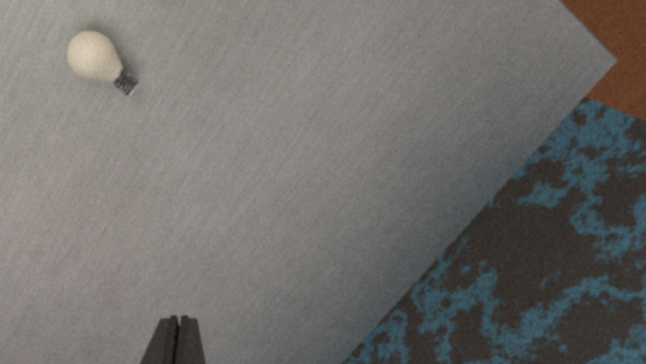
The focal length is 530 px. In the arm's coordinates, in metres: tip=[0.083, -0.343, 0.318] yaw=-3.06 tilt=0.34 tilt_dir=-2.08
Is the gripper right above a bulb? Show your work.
Bulb: at (99, 61)
Spot straight below the gripper: (152, 58)
Gap right in the image ≈ -0.032 m
Gap up in the image ≈ 0.007 m
Image right, in the arm's axes = (cos(yaw), sin(yaw)) = (cos(-3.06), sin(-3.06)) = (-0.997, -0.082)
Image up, in the arm's axes = (-sin(yaw), cos(yaw)) = (0.082, -0.997)
Move = gap right · image right + gap up · image up = -0.032 · (-0.997, -0.082) + 0.007 · (0.082, -0.997) = (0.032, -0.004) m
Target = tip + move = (0.083, -0.343) + (0.032, -0.004) = (0.115, -0.347) m
Distance to move = √(0.032² + (-0.004)²) = 0.032 m
Lined up (within 0.02 m)? 0.032 ≥ 0.02, so no
